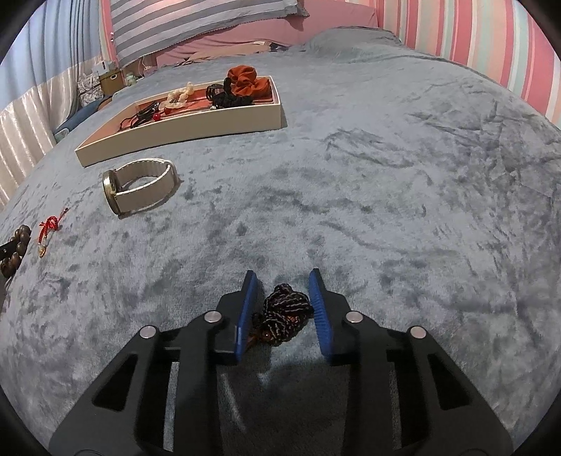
distance from camera to pixel <142, 134>:
226 millimetres
estimated depth of pixel <173, 274>:
128 millimetres
less depth (pixel <261, 112> vs pixel <299, 358>):
Pixel <299, 358>
